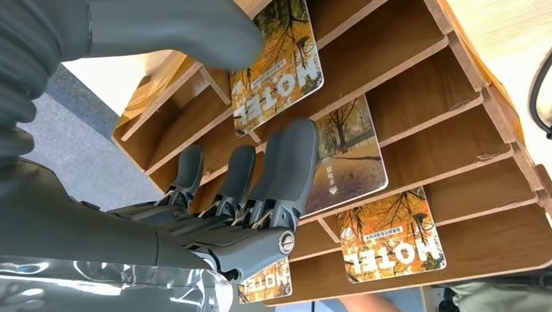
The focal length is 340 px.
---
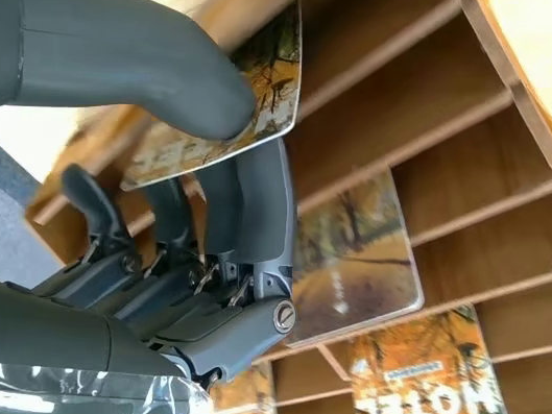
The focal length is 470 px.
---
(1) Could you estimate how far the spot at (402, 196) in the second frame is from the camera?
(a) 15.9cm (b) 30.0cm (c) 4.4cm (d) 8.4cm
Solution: (a)
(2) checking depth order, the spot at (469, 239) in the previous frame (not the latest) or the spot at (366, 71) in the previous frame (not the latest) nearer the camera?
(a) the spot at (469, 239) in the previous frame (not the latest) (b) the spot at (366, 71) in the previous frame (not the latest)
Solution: (b)
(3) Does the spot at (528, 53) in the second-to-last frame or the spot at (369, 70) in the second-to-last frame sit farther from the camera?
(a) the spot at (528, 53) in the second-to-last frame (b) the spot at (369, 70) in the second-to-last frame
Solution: (a)
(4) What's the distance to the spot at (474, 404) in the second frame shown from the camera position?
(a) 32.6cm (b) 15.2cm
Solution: (b)
